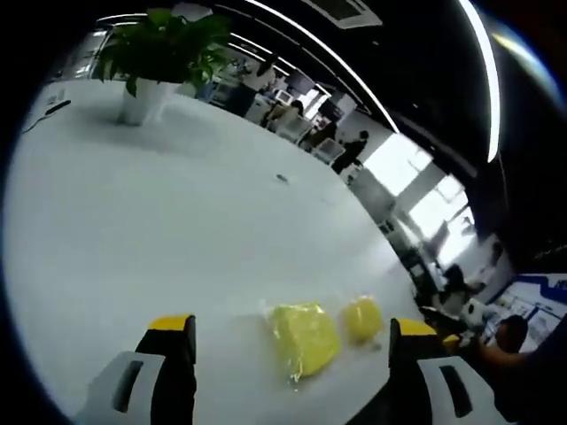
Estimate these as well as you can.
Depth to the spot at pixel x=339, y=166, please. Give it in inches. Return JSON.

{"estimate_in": 134.7}

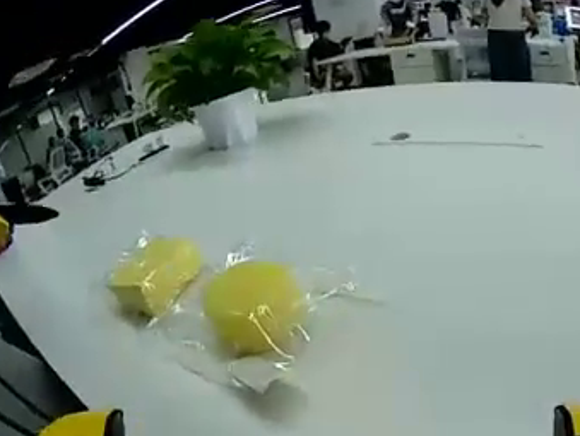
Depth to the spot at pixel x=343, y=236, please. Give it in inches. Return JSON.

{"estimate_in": 14.8}

